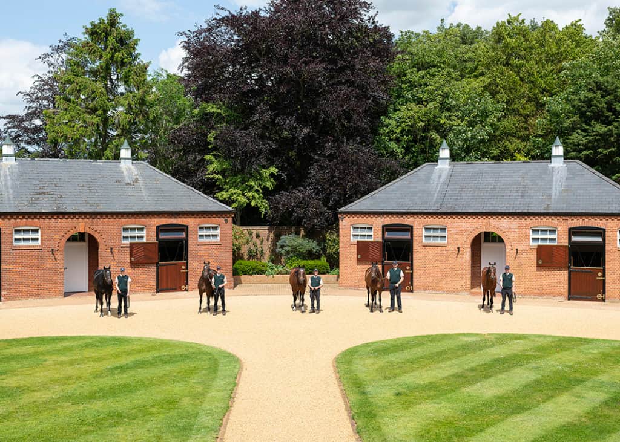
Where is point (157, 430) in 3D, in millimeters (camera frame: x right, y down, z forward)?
(-2563, 3512, 10195)

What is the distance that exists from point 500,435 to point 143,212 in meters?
21.6

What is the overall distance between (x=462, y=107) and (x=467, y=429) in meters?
32.7

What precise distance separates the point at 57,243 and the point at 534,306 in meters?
20.5

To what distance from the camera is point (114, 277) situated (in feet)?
90.6

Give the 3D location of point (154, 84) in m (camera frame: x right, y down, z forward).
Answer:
(-13.05, -11.45, 51.09)

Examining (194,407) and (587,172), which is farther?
(587,172)

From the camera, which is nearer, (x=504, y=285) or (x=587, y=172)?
(x=504, y=285)

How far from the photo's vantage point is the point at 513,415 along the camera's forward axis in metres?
11.0

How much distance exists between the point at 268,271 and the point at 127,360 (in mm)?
18704

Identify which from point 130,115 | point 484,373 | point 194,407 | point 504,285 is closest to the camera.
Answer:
point 194,407

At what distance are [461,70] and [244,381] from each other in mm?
43231

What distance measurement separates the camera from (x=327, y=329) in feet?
64.1

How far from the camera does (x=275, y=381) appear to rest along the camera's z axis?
44.3 ft

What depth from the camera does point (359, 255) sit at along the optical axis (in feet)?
97.6

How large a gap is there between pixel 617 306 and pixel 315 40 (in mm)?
22021

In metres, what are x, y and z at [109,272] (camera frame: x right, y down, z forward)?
(-7.28, 1.87, 22.11)

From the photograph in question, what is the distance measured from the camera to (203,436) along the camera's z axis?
10.0 metres

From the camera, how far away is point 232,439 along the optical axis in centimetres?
1005

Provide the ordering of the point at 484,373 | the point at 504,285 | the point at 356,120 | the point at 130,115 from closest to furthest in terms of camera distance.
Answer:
the point at 484,373
the point at 504,285
the point at 356,120
the point at 130,115

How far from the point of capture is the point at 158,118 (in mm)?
45688

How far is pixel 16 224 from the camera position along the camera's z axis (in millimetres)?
26109

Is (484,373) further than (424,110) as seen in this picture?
No
